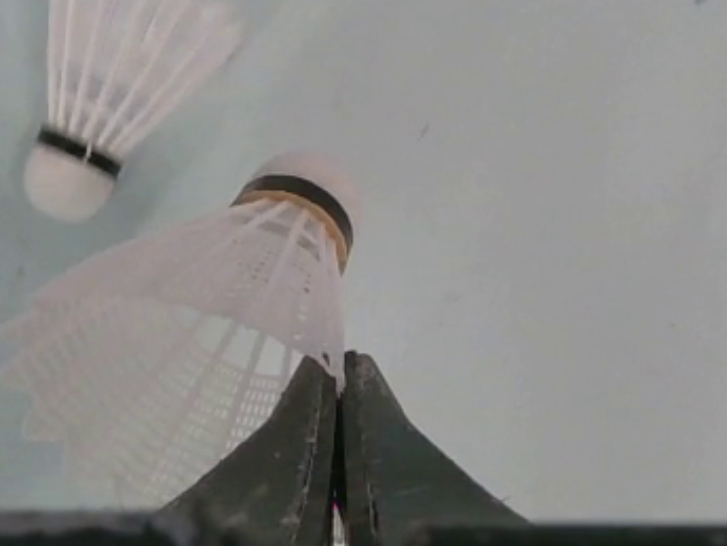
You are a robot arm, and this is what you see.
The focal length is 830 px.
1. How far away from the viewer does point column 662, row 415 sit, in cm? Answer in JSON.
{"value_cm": 37.2}
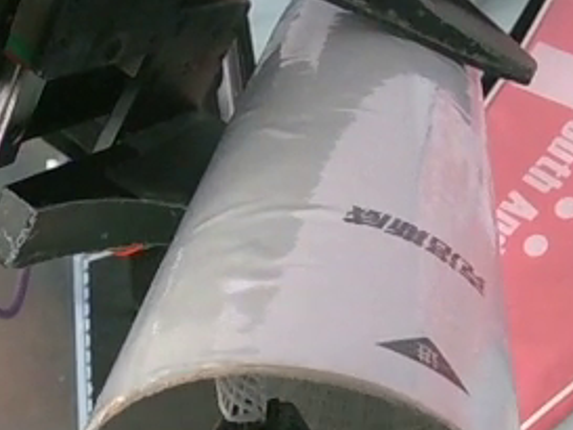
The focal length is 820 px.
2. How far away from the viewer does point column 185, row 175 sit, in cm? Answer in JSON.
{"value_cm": 23.1}
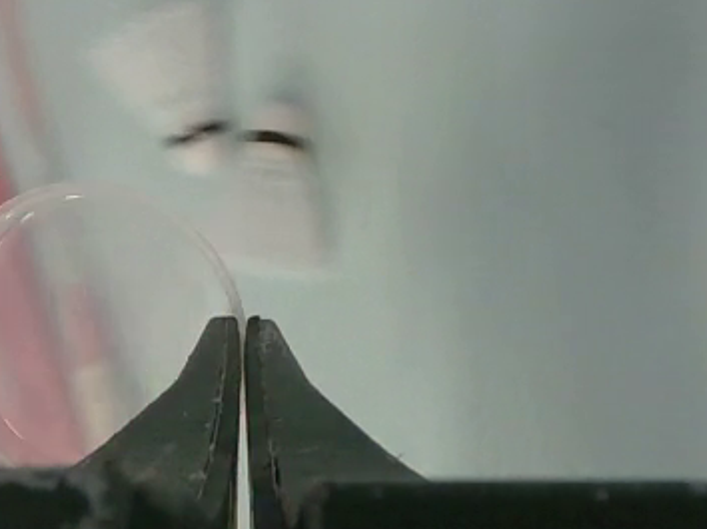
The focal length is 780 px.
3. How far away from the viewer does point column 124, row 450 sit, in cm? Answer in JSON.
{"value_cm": 8.4}
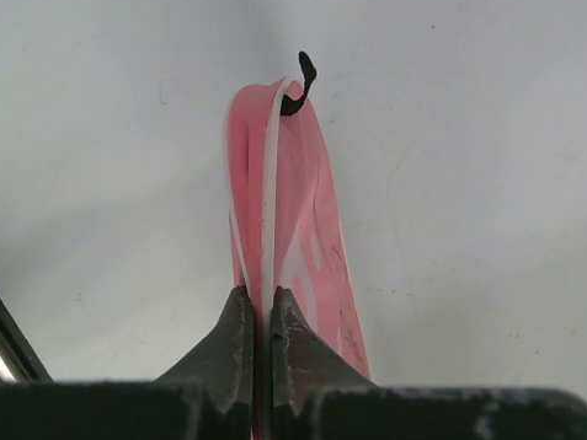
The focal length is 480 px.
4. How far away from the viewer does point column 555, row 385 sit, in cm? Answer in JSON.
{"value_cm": 59.0}
